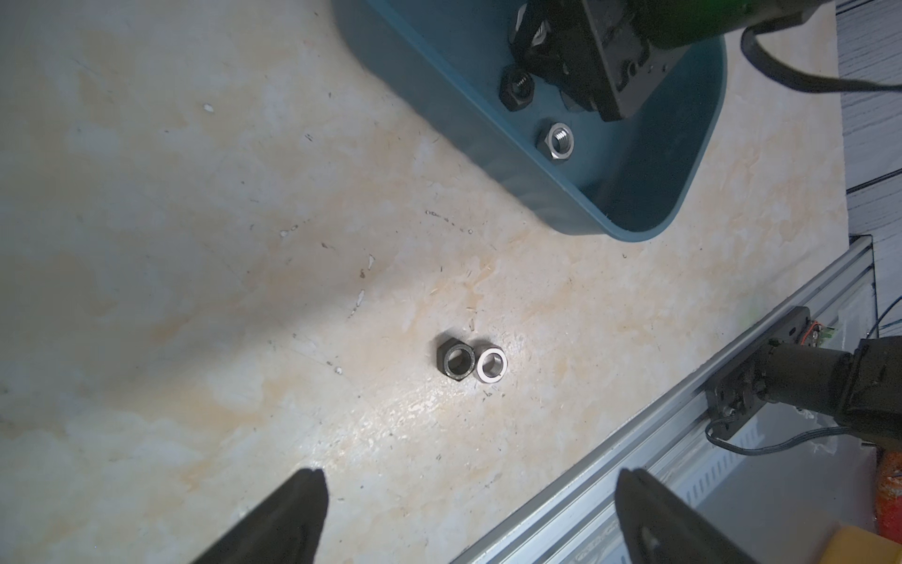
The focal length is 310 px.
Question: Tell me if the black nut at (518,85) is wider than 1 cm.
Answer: Yes.

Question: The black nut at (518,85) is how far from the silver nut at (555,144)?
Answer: 4.8 cm.

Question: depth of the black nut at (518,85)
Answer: 20.9 cm.

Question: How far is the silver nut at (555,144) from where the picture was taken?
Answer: 23.3 cm.

